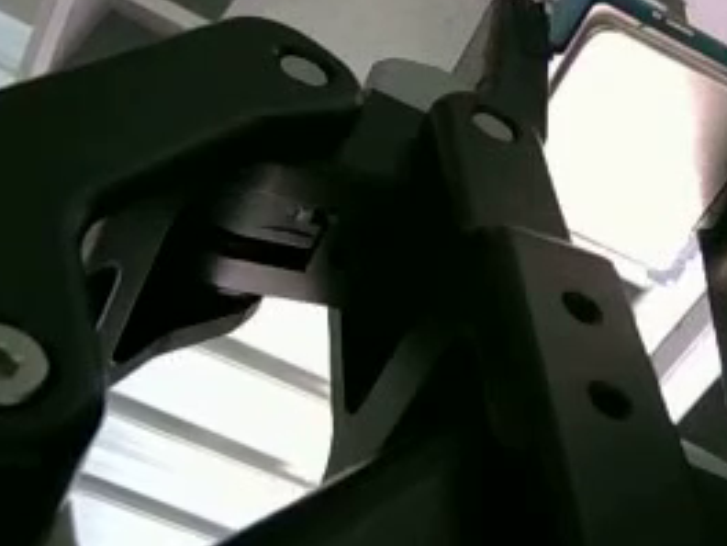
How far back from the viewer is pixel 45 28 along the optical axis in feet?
0.77

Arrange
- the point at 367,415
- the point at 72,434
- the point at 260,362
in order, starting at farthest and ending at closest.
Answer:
the point at 260,362 > the point at 367,415 > the point at 72,434

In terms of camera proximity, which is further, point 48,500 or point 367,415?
point 367,415

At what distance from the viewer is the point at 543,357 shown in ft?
0.27

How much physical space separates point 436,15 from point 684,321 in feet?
0.39

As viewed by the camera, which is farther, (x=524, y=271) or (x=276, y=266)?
(x=276, y=266)

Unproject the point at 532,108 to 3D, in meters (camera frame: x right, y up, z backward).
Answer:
(0.019, 0.018, -0.118)

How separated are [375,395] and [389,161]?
24 mm

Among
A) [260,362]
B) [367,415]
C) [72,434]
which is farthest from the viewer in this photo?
[260,362]

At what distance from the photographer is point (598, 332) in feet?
0.29

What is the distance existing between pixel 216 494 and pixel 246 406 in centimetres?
4.4

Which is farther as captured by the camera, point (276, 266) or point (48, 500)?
point (276, 266)

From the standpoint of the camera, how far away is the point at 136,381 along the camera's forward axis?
1.179 ft

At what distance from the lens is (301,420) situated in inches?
14.12

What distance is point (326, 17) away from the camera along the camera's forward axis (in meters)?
0.27

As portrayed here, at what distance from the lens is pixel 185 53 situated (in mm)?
107

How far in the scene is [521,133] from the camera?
0.372 feet

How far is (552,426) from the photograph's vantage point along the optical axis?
0.253 feet

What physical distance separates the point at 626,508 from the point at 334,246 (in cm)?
5.0

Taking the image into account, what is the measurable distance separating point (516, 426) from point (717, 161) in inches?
3.11

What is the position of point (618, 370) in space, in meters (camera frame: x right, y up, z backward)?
(0.020, -0.008, -0.084)

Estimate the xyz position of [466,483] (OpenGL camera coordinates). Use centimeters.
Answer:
(0.8, -1.5, -8.0)
